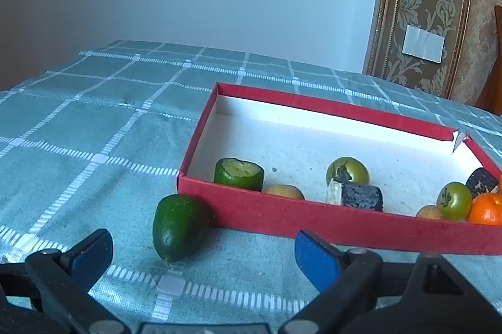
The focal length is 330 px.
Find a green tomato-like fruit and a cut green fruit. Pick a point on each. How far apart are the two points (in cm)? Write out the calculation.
Green tomato-like fruit: pixel (346, 169), depth ≈ 22.3 cm
Cut green fruit: pixel (181, 223), depth ≈ 17.2 cm
Difference across the image ≈ 11.7 cm
Depth difference = 22.3 - 17.2 = 5.1 cm
Total distance = sqrt(difference across the image^2 + depth difference^2) = sqrt(11.7^2 + 5.1^2) = 12.8 cm
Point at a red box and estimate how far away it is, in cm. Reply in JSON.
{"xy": [297, 133], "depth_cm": 33.0}
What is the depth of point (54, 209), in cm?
20.1
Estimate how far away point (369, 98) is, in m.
0.50
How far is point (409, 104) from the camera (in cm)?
50.9
